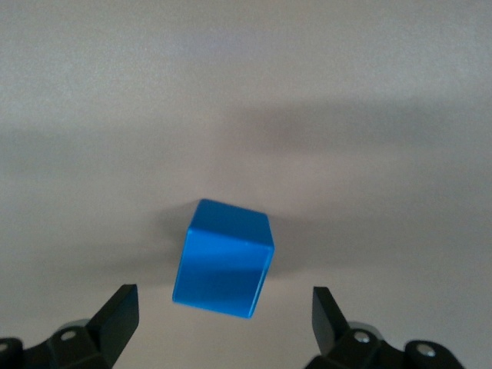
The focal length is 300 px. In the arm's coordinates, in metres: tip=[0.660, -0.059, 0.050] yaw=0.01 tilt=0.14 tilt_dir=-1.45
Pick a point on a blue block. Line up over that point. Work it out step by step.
Blue block: pixel (227, 251)
Where the gripper would land: (228, 285)
Gap right in the image ≈ 0.000 m
Gap up in the image ≈ 0.022 m
Image right, in the arm's axes = (cos(yaw), sin(yaw)) = (cos(0.01), sin(0.01)) = (1.000, 0.010)
Image up, in the arm's axes = (-sin(yaw), cos(yaw)) = (-0.010, 1.000)
Move = gap right × image right + gap up × image up = 0.000 × (1.000, 0.010) + 0.022 × (-0.010, 1.000) = (0.000, 0.022) m
Target = tip + move = (0.660, -0.059) + (0.000, 0.022) = (0.660, -0.037) m
Distance to move = √(0.000² + 0.022²) = 0.022 m
Lined up before moving (within 0.02 m)? 0.022 ≥ 0.02, so no
